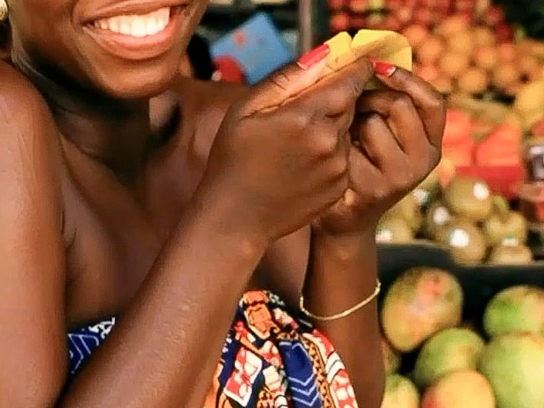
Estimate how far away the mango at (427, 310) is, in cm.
269.9
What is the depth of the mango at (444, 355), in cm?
263.1
